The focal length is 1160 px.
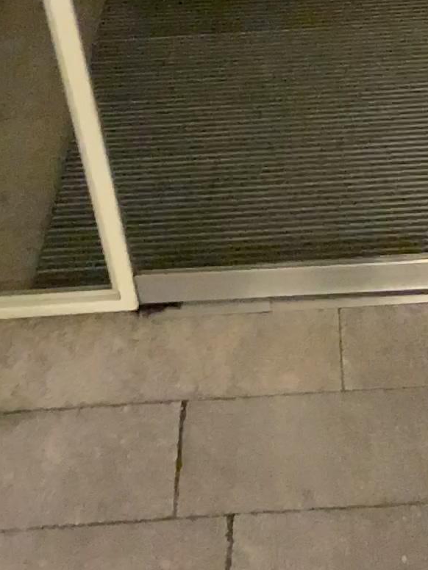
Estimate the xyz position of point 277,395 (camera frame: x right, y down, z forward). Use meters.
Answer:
(0.16, 0.27, 2.92)

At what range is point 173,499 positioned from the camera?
2.72 meters

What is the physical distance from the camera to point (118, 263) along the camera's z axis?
303 cm

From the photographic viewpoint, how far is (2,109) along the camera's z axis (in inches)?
161

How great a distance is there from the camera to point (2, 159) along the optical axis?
3.86 meters

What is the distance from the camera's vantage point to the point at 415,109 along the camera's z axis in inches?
151

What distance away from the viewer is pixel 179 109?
404cm

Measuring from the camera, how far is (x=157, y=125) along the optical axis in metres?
3.97

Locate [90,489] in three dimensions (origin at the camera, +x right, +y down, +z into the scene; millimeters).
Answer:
(-283, 471, 2776)

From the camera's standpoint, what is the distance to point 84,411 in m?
2.97

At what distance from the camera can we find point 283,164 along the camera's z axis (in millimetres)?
3677
